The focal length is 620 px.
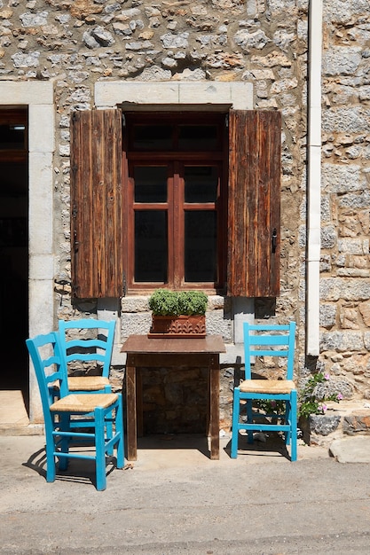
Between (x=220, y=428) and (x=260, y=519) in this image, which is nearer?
(x=260, y=519)

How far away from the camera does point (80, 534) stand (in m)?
3.36

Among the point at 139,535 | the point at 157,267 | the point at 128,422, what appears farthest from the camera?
the point at 157,267

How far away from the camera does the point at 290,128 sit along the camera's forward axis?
512cm

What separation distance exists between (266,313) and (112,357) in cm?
132

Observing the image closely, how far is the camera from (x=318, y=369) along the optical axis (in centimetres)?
521

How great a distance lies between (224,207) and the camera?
17.3ft

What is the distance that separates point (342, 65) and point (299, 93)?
1.41 ft

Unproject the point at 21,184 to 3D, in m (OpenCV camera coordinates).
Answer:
(-2.90, -1.64, 11.05)

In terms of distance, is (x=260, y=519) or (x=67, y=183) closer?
(x=260, y=519)

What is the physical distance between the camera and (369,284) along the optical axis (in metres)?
5.22

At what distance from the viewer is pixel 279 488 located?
3998 millimetres

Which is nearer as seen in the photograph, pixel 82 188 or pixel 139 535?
pixel 139 535

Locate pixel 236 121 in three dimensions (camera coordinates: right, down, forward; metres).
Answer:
(0.41, -1.25, 5.02)

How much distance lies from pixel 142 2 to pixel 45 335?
2792mm

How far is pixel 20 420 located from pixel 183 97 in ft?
9.79

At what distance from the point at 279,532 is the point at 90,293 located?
8.04ft

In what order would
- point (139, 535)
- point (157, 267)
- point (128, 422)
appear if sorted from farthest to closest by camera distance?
point (157, 267) > point (128, 422) > point (139, 535)

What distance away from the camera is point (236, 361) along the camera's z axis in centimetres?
511

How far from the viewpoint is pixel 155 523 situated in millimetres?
3469

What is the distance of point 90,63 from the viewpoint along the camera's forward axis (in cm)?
504

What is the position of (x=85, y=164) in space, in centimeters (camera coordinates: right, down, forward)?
(-80, -91, 502)

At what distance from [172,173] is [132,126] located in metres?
0.52
